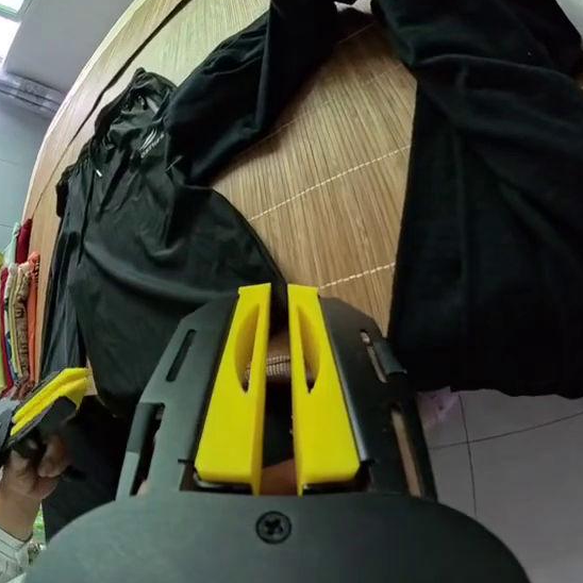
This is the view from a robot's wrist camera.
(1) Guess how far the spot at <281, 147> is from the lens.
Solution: 217 millimeters.
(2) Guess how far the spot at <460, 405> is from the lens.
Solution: 581 millimeters.
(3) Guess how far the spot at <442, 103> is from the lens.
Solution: 125 millimeters.
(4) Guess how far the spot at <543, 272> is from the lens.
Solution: 101 millimeters.
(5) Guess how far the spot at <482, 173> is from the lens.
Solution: 122 millimeters.
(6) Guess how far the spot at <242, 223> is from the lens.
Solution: 218 millimeters.
